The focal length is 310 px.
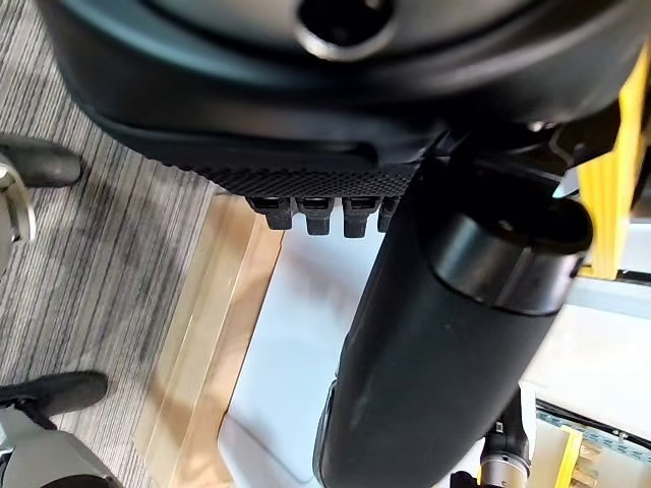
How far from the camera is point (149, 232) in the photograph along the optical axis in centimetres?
54.3

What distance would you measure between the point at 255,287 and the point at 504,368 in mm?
473

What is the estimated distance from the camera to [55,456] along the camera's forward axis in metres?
0.31

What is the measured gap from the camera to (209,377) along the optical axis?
477 millimetres

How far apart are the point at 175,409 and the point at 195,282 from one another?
0.700 ft

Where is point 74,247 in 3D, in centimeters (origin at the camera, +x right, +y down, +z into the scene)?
(-42.0, -1.4, 48.7)

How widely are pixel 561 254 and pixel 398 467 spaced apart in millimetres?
66

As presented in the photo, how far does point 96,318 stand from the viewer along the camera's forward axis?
520 millimetres

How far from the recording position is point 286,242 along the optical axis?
51.8cm

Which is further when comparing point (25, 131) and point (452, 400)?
point (25, 131)

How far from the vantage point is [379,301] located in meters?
0.07

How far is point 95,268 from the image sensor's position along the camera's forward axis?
508 millimetres

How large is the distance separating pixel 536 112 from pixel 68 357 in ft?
2.26

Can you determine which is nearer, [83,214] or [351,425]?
[351,425]

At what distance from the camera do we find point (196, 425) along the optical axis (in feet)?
1.57

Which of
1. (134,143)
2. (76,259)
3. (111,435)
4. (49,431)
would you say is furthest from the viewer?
(111,435)

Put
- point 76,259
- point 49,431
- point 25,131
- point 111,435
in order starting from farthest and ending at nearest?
point 111,435 > point 76,259 > point 25,131 > point 49,431

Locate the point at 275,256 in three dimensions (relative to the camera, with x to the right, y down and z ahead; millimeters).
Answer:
(-109, 1, 512)

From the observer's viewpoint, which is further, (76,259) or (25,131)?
(76,259)

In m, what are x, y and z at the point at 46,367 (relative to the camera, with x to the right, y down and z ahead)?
(-0.473, 0.178, 0.491)

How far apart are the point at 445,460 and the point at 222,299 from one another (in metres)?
0.47

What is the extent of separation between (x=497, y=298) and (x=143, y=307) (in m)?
0.64

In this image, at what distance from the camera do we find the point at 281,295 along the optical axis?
48.8cm
